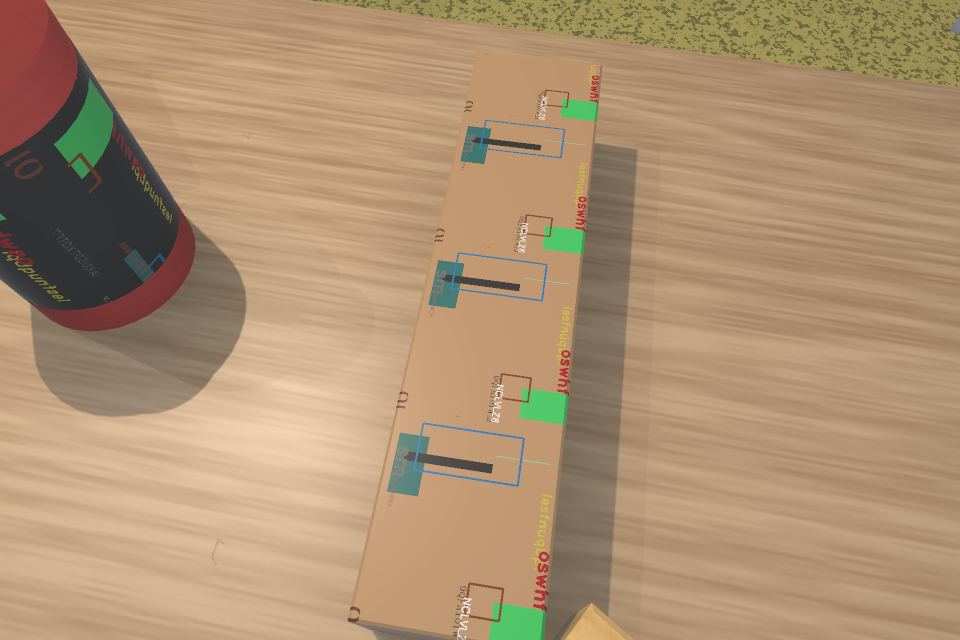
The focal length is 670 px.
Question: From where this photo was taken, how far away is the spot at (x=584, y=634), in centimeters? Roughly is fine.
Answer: approx. 14 cm

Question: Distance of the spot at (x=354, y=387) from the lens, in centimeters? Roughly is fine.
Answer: approx. 22 cm

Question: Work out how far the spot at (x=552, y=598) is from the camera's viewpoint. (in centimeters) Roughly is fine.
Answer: approx. 19 cm

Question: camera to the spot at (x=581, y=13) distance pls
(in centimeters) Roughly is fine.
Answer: approx. 143 cm

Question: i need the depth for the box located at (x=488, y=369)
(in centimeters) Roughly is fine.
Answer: approx. 18 cm

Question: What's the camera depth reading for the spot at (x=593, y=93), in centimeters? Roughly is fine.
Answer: approx. 23 cm

